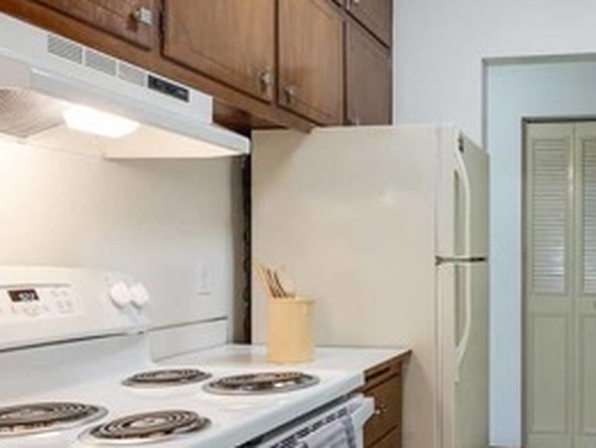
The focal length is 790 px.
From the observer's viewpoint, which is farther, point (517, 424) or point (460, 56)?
point (517, 424)

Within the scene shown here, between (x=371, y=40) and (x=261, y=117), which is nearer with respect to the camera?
(x=261, y=117)

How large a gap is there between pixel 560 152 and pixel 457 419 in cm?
249

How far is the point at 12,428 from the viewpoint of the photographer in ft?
4.37

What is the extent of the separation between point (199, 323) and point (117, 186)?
1.91 feet

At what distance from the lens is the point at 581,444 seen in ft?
14.6

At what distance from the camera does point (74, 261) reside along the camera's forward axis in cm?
203

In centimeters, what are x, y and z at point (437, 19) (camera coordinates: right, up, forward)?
(60, 87, 339)

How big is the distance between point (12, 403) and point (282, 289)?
99 centimetres

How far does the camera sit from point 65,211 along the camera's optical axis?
6.60ft

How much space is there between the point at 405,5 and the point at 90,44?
82.6 inches

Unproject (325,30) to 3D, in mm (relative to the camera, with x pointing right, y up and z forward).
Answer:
(105, 654, 2779)

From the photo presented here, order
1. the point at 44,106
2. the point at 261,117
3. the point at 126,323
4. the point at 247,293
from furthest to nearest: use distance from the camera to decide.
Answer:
the point at 247,293, the point at 261,117, the point at 126,323, the point at 44,106

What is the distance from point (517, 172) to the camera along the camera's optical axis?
4.61 m

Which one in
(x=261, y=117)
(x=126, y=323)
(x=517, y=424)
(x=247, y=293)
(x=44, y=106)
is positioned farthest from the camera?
(x=517, y=424)

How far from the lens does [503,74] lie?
15.3ft

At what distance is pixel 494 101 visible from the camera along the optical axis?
15.3 ft

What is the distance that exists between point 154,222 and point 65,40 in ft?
3.10

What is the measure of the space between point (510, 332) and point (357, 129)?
92.4 inches

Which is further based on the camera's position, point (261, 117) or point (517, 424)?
point (517, 424)

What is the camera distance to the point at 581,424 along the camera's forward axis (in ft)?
14.6

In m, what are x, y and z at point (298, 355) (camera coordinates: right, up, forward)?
(0.01, -0.38, 2.29)

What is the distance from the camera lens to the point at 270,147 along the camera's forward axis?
276cm
